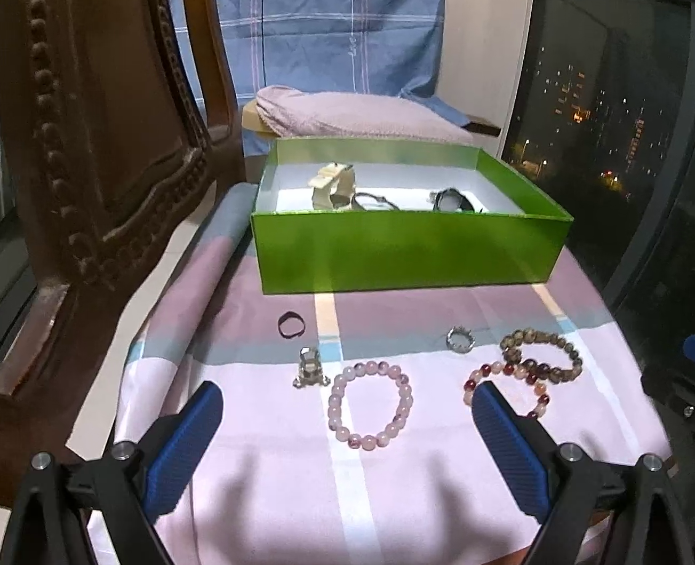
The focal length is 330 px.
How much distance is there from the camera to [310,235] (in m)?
0.225

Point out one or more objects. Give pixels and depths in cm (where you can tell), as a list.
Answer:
- pink bracelet (370, 405)
- green box (407, 252): 24.4 cm

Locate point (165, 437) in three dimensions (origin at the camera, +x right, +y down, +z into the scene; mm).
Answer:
(-50, 42, 72)

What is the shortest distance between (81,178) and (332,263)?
0.179 meters

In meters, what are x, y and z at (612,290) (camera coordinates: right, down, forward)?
(0.692, 0.014, 0.651)

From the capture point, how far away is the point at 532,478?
62 mm

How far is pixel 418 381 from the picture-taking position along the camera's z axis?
200 mm

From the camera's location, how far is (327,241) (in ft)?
0.752

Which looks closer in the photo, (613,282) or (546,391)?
(546,391)

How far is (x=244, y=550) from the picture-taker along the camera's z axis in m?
0.112

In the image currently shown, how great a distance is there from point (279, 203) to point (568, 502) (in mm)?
381

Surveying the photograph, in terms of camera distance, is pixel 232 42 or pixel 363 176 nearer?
pixel 363 176

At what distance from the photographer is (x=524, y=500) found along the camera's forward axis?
62 millimetres

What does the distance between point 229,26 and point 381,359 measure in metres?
1.066

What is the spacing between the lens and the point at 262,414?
0.176 metres

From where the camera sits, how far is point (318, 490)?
0.143m

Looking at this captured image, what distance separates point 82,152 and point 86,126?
0.050ft

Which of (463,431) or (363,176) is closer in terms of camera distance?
(463,431)
